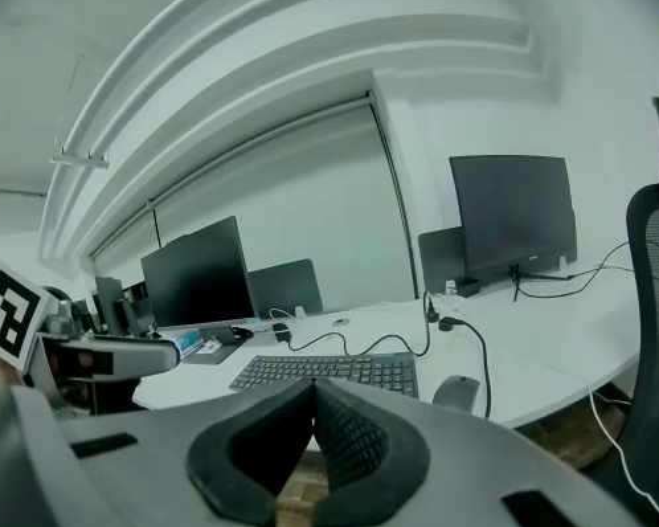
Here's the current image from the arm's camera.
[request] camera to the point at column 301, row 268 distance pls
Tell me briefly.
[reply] Roughly 81.0 centimeters from the viewpoint.
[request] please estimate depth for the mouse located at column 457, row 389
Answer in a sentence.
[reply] Its depth is about 25.5 centimeters.
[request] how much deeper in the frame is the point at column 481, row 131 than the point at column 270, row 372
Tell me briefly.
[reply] Around 26.3 centimeters deeper.
